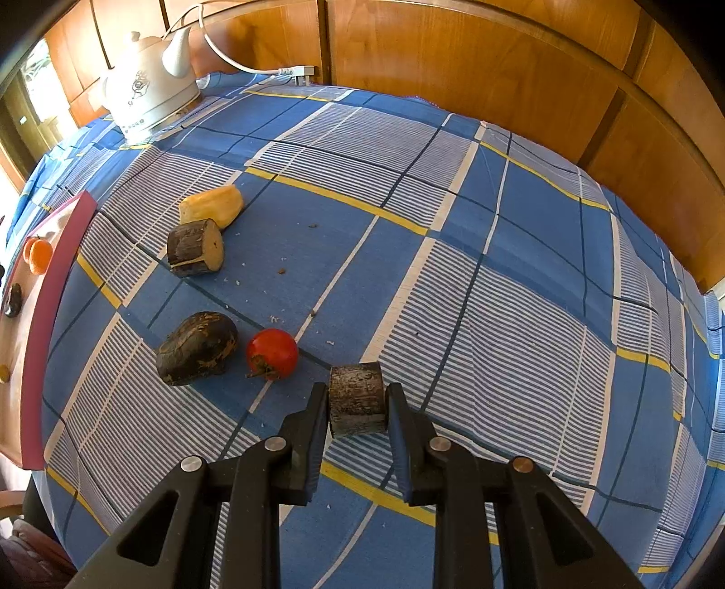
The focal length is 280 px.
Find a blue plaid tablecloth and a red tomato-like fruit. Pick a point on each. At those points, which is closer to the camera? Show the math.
Blue plaid tablecloth: at (499, 272), depth ≈ 16.8 cm
Red tomato-like fruit: at (272, 352), depth ≈ 12.4 cm
Compare the depths: 12.4 < 16.8
Closer to the camera: red tomato-like fruit
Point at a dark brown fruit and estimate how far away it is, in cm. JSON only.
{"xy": [197, 347], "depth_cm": 10.9}
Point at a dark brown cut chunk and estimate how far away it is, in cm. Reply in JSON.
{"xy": [358, 399], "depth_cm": 11.2}
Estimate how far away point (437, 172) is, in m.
0.20
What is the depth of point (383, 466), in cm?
12.2
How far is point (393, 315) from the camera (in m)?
0.16
